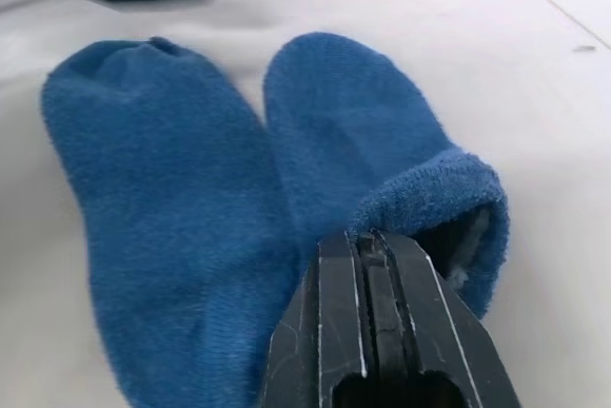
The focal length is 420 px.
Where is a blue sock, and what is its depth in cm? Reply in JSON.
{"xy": [367, 156], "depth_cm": 12.7}
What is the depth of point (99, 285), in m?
0.100
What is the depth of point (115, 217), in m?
0.114
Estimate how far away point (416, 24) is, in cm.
21.0
